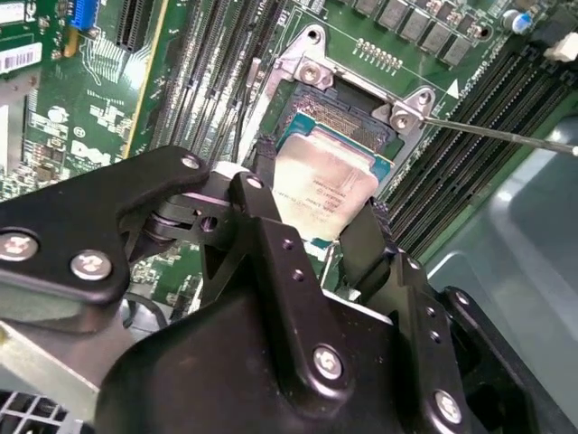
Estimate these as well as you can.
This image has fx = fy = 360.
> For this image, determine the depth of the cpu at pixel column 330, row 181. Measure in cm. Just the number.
14.4
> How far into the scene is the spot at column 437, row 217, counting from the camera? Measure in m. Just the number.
0.193
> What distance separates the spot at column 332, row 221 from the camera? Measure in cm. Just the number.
15.5
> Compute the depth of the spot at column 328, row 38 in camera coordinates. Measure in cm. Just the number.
14.6
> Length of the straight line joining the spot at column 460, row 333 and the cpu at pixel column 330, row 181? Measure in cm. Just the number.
7.1
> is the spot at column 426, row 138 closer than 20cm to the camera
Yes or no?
yes
